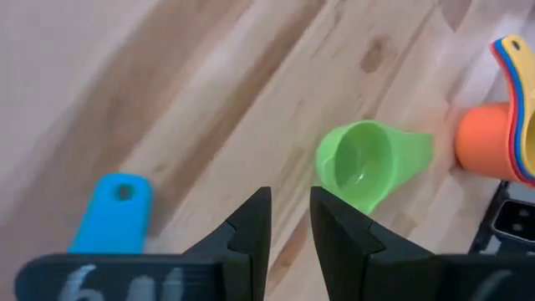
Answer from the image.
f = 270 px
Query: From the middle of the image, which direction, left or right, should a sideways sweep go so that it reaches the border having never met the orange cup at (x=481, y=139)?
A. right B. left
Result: B.
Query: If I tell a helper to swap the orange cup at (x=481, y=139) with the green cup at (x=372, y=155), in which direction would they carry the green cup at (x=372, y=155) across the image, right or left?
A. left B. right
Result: B.
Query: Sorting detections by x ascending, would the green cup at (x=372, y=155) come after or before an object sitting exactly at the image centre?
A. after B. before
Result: A.
